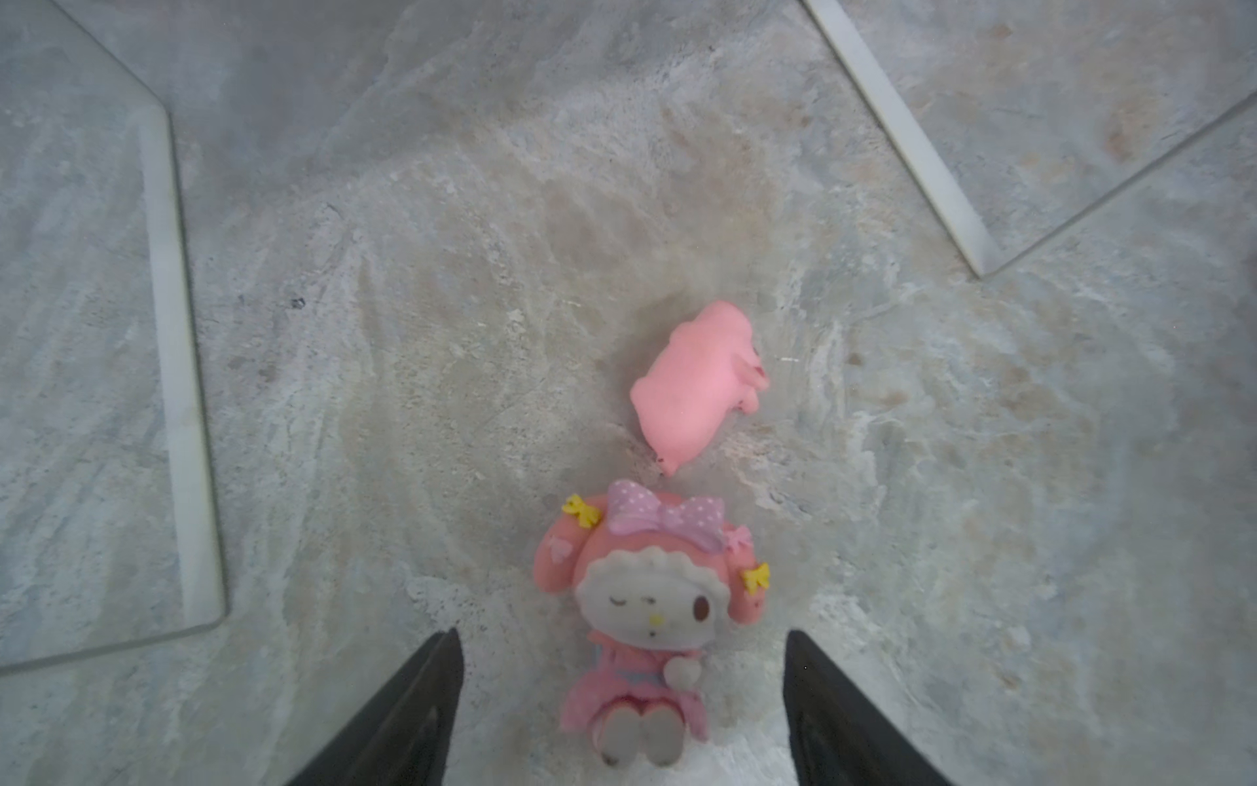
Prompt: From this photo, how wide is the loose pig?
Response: 0.026 m.

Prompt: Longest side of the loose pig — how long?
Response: 0.040 m.

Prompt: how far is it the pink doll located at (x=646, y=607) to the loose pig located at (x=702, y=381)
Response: 0.057 m.

